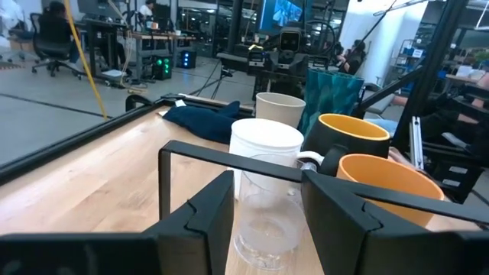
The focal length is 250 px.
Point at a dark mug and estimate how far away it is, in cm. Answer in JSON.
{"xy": [341, 136], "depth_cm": 28.2}
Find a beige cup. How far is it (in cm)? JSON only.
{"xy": [279, 107], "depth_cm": 37.7}
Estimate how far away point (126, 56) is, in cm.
440.1
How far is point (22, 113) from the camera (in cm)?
267.6
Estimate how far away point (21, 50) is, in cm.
402.7
